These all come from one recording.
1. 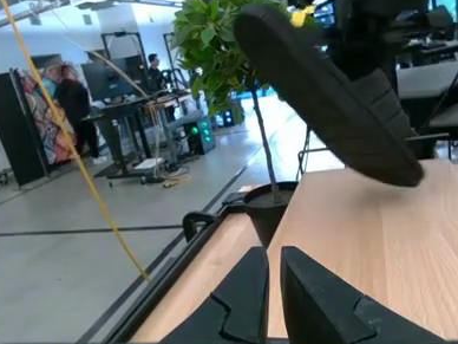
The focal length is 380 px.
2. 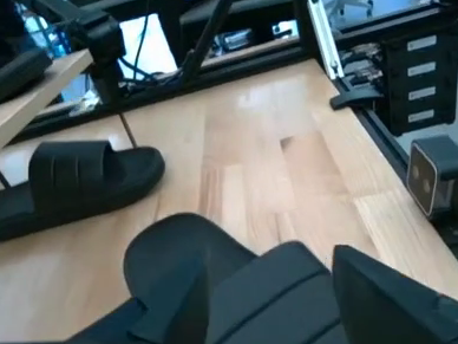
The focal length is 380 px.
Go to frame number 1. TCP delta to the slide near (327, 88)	right: 0.079m, up: 0.024m, forward: 0.285m
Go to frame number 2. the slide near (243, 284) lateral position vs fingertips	left: 0.006m
